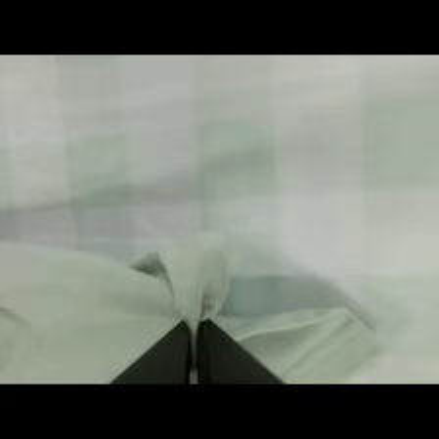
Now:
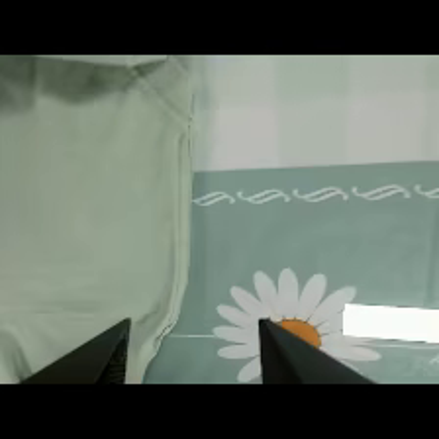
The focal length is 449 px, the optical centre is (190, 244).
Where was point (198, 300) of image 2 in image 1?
out of view
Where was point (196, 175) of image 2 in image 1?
out of view
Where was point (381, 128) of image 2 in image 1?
out of view
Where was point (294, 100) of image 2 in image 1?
out of view
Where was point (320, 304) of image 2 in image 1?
out of view
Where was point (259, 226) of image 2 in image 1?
out of view
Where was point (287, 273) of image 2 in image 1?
out of view
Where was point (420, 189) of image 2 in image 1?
out of view
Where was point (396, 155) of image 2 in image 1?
out of view
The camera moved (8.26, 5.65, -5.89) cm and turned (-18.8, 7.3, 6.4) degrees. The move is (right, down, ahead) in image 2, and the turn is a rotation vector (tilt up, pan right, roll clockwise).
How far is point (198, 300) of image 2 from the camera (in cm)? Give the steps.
Match in image 1: out of view, so can't triangulate
Estimated depth ≈ 34.0 cm
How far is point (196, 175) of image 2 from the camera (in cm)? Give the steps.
Match in image 1: out of view, so can't triangulate
Estimated depth ≈ 29.4 cm
